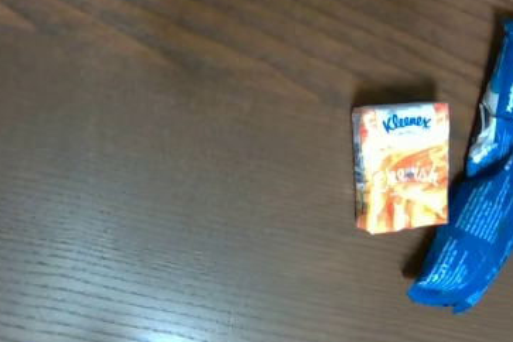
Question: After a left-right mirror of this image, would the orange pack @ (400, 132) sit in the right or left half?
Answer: left

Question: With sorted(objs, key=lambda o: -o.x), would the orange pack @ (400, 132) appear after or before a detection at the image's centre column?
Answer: before

